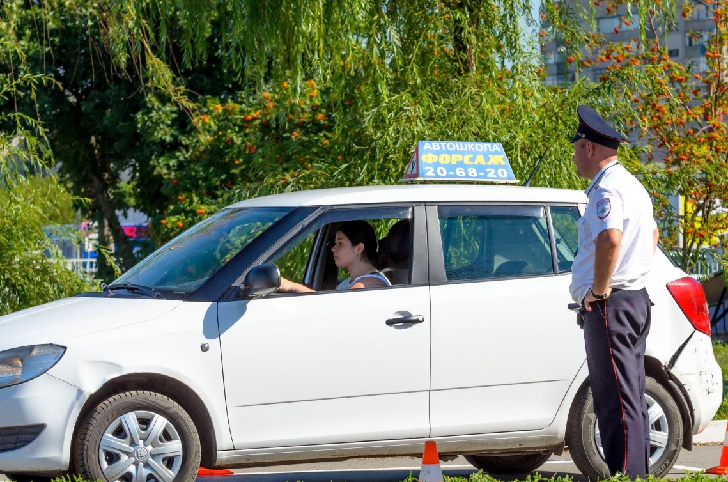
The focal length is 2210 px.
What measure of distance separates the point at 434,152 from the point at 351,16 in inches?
165

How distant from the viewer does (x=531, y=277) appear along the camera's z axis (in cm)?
1278

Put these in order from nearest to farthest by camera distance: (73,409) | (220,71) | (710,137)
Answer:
(73,409) < (710,137) < (220,71)

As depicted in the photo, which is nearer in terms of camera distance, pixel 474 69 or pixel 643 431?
pixel 643 431

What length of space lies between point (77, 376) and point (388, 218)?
8.77 ft

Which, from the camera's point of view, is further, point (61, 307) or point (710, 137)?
point (710, 137)

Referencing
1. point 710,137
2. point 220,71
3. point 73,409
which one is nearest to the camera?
point 73,409

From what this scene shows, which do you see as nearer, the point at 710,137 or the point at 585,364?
the point at 585,364

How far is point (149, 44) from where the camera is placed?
25.8 metres

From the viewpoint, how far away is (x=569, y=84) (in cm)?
2292

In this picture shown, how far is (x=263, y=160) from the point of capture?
24982 millimetres

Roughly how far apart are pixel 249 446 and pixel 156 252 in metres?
2.20

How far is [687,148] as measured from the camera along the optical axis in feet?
90.7

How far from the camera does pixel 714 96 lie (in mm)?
32018

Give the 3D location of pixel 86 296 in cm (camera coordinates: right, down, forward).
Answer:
(-157, 32, 1247)

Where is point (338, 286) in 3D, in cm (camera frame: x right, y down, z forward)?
(-15, 27, 1296)

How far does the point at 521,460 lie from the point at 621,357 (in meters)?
3.64

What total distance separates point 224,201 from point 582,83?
913cm

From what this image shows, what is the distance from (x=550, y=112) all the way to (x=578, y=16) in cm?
173

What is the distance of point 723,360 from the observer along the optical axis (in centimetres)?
2707

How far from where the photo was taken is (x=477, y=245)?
12.8 m

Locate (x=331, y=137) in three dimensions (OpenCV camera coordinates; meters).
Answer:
(-0.34, -1.07, 22.96)

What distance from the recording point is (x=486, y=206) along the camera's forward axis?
1300cm
